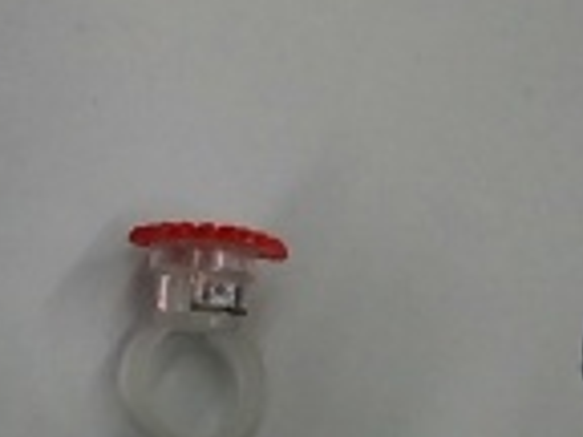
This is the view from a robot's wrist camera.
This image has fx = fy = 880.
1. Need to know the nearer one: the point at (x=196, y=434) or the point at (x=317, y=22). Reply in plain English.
The point at (x=196, y=434) is the nearer one.
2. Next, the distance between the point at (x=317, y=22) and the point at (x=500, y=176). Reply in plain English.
About 4.8 centimetres.
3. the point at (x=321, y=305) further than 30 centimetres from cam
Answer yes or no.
no
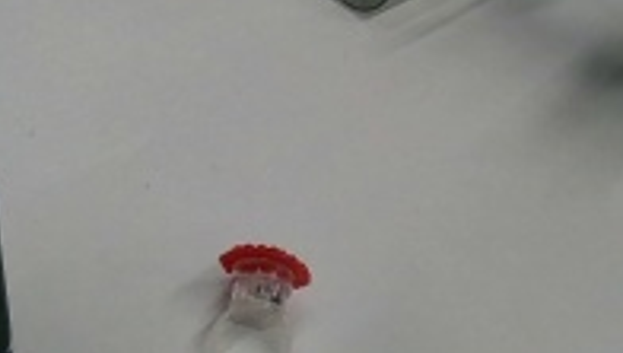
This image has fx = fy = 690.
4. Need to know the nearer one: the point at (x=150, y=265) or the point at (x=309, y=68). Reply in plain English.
The point at (x=150, y=265) is the nearer one.
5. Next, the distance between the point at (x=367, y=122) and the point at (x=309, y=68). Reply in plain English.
About 3.6 centimetres.
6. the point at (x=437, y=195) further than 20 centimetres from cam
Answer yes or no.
yes
